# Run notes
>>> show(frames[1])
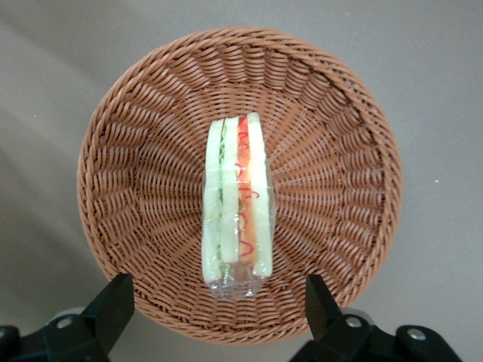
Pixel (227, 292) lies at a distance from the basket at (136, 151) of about 0.175 metres.
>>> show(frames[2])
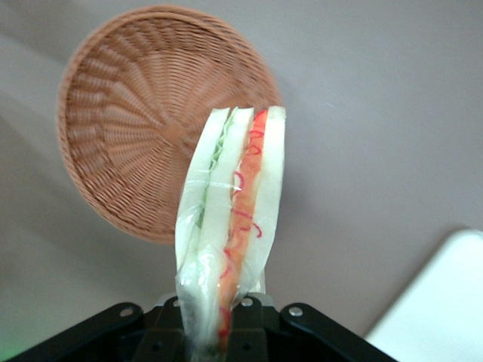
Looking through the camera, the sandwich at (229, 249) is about 0.132 metres away.
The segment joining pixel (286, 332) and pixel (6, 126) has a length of 0.522 metres.
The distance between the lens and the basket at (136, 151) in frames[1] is 0.297 metres.
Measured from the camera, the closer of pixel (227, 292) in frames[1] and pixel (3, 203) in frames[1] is pixel (227, 292) in frames[1].
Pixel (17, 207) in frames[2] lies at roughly 0.470 metres from the camera.
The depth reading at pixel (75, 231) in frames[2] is 0.469 metres.
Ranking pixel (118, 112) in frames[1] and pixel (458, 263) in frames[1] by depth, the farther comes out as pixel (458, 263) in frames[1].
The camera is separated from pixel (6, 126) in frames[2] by 0.441 metres.
